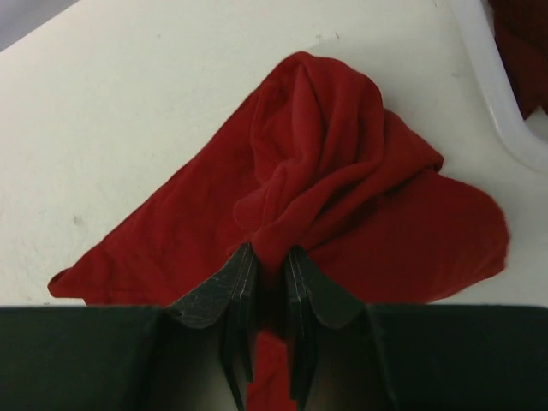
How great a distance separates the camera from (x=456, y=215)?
0.742 feet

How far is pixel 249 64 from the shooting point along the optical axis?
0.325 m

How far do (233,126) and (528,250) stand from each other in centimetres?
25.9

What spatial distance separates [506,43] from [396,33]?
0.082 meters

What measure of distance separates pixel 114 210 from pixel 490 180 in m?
0.379

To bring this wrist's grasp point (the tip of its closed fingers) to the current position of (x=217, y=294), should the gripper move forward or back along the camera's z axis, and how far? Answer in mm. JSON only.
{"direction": "back", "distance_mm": 64}

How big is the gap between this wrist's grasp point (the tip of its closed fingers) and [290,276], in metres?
0.048

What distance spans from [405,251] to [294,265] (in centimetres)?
12.3

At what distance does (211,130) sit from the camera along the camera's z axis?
0.343 metres

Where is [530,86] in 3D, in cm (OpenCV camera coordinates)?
(16.7, -7.7, 21.6)

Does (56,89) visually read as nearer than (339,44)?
No

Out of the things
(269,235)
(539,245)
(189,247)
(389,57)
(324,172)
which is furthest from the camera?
(189,247)

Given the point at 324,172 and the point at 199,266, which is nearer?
the point at 324,172

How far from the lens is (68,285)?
36.7cm

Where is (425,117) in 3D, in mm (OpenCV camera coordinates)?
(124, -70, 270)

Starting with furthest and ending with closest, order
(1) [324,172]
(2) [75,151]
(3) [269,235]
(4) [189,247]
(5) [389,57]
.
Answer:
1. (2) [75,151]
2. (4) [189,247]
3. (5) [389,57]
4. (1) [324,172]
5. (3) [269,235]

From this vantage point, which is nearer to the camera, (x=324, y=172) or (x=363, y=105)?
(x=324, y=172)

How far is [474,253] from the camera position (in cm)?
22.3

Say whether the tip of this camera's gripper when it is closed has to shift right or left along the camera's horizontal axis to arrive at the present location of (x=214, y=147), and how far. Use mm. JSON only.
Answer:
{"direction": "left", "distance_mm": 51}

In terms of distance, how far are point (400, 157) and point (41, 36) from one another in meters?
0.473

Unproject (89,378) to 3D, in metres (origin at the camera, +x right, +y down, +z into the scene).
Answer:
(-0.016, 0.015, 0.029)

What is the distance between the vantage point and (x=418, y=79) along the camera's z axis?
271 millimetres

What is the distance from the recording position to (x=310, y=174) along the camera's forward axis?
0.568 ft

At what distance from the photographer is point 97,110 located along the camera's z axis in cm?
39.8

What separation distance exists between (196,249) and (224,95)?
15.7 centimetres

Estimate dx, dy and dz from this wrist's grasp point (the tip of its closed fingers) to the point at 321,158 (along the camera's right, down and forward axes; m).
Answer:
(0.030, -0.044, 0.037)

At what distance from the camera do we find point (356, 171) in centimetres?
18.8
